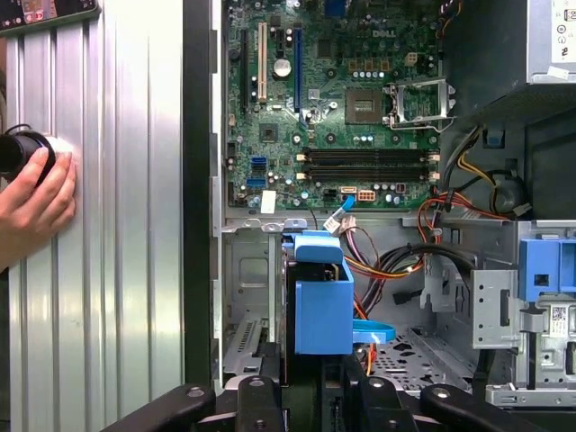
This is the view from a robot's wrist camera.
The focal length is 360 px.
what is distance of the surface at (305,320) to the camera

4.7in.

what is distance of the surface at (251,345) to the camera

13.4in.

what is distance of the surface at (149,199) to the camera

17.1in.

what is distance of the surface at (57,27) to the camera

17.0in.

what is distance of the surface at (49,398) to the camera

17.2in.

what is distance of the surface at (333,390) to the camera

4.8in.

